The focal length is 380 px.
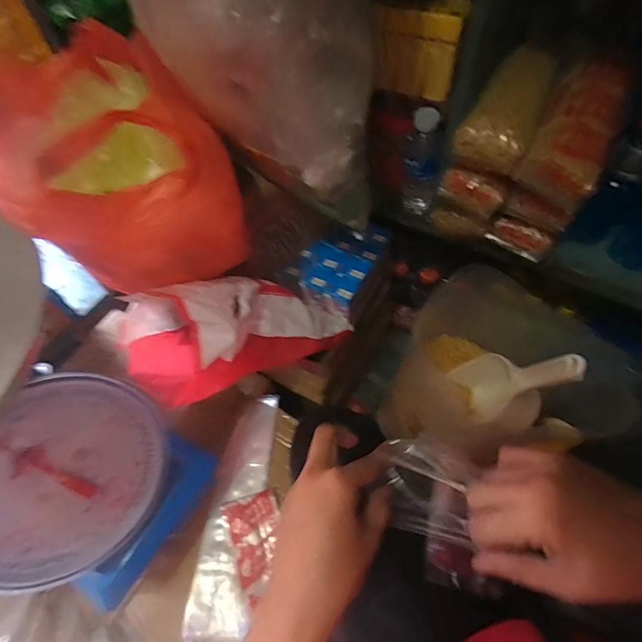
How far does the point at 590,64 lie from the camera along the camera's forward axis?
47.3cm

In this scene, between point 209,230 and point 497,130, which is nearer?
point 209,230

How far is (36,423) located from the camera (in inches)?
15.45

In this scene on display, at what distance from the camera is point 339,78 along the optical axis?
362 mm

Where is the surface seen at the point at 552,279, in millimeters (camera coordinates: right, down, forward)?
(382, -69, 629)

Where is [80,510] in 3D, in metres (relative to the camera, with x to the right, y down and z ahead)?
(-0.264, 0.208, 0.417)

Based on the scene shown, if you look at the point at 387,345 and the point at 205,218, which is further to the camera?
the point at 387,345

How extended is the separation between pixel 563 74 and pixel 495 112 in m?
0.14

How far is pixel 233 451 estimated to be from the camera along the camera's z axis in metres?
0.64

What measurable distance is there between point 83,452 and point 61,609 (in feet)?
1.23

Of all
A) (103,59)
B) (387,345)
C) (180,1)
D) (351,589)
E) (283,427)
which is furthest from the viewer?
(387,345)

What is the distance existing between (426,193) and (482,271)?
210 mm

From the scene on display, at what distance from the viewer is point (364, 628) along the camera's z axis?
19.32 inches

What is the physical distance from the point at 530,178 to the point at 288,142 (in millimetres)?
297

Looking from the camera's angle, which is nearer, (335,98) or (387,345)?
(335,98)

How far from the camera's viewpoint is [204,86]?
36.1 centimetres

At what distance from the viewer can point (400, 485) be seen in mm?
328

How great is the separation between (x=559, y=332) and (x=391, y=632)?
1.964 feet

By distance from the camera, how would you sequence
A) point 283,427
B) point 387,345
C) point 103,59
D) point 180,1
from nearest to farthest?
point 180,1, point 103,59, point 283,427, point 387,345

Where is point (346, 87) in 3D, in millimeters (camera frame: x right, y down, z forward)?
(25, -227, 372)

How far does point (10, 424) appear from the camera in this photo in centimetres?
37.8

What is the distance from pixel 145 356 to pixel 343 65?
411 millimetres

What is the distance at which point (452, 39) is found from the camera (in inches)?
17.70
